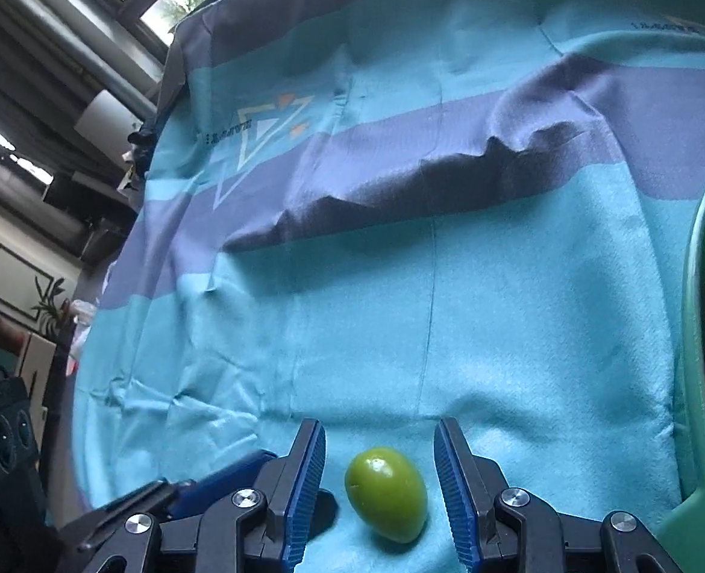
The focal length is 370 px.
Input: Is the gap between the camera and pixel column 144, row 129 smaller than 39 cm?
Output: no
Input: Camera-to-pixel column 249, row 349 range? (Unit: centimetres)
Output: 26.5
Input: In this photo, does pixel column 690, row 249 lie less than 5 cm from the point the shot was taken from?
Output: no
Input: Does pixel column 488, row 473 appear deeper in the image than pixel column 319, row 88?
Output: no
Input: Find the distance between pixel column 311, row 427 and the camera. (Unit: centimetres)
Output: 10.9
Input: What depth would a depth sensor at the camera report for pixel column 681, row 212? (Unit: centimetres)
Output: 14.7
